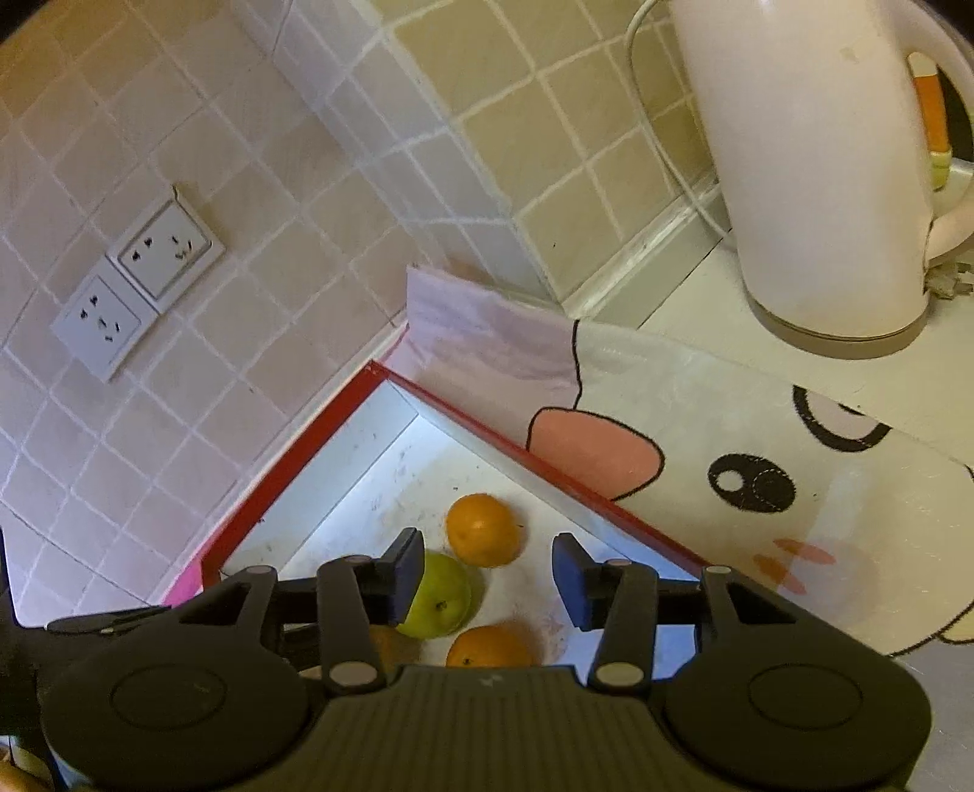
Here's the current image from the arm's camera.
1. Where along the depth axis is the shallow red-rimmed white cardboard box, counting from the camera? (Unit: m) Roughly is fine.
0.37
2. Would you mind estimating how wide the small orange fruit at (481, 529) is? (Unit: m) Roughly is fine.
0.04
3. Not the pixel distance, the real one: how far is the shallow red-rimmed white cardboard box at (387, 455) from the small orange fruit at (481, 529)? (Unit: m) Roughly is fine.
0.16
